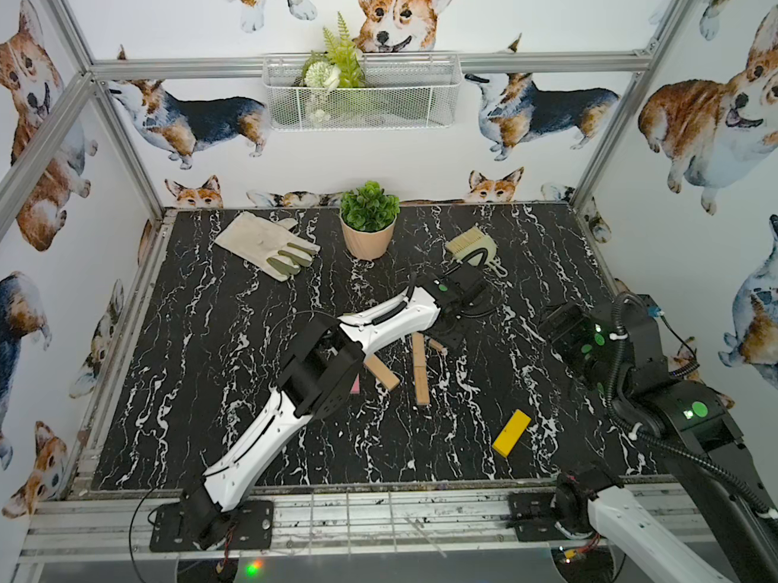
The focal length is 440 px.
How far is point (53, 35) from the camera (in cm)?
85.3
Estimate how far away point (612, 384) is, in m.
0.51
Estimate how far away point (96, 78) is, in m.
0.94
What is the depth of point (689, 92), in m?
0.88
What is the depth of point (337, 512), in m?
0.77
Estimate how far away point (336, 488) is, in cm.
80.8
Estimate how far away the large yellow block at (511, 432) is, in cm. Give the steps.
Edges: (497, 452), (525, 412)
True size ≈ 9.4 cm
Size in pixels = √((525 − 497)² + (452 − 412)²) = 49 px
Distance = focal length × true size ÷ size in pixels = 440 × 9.4 ÷ 49 = 84.4 cm
